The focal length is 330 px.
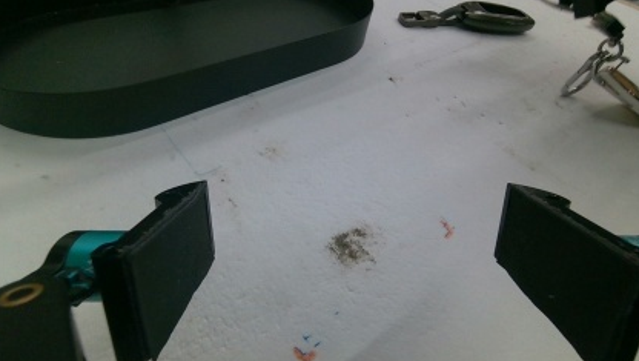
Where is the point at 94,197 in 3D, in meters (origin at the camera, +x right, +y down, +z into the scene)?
(-0.111, 0.008, 0.164)

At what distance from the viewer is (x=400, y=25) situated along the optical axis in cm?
36.3

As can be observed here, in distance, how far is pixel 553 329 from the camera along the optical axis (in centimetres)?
15.1

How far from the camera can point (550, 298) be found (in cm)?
7.5

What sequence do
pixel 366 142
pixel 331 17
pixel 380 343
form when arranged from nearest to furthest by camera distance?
pixel 380 343, pixel 366 142, pixel 331 17

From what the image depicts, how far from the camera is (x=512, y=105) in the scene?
0.918 ft

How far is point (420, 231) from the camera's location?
0.585 ft

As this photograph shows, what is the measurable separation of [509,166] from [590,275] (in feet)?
0.59

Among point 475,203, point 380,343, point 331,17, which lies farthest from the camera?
point 331,17

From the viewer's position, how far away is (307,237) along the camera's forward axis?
0.17 meters

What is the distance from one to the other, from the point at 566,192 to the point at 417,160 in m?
0.10

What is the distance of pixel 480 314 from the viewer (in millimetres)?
151

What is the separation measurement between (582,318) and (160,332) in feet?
0.28

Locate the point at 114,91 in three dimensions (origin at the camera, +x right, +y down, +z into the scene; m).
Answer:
(-0.108, -0.047, 0.176)

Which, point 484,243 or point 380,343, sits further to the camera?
point 484,243

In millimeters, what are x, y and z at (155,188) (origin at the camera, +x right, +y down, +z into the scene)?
(-85, 4, 173)

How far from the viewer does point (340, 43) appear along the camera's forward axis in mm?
263

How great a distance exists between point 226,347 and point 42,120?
0.16 meters

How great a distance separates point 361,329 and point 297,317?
28 millimetres

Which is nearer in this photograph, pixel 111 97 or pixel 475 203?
pixel 111 97

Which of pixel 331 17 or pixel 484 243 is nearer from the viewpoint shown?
pixel 484 243

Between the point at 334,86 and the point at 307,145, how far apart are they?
0.239 feet

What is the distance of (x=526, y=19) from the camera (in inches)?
14.11
